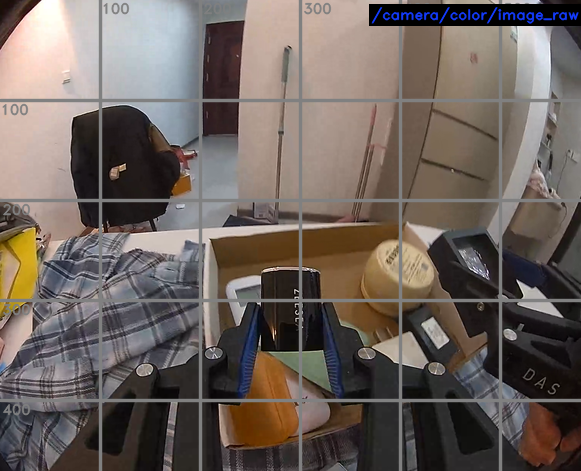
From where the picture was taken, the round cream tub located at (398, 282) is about 7.4 in away.
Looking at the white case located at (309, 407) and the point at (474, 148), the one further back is the point at (474, 148).
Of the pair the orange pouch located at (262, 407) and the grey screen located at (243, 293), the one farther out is the grey screen.
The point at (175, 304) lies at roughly 7.7 in from the camera.
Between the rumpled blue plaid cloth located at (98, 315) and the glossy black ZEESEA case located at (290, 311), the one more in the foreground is the glossy black ZEESEA case.
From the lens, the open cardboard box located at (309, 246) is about 10.1 in away.
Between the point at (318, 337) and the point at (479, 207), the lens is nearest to the point at (318, 337).
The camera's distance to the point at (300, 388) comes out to 5.4 in.
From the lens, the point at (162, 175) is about 42.5 in away.
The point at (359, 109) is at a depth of 48.8 in.
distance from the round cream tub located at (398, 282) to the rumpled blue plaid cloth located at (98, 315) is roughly 11.1 in
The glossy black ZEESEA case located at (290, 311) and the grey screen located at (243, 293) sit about 4.2 in from each other.
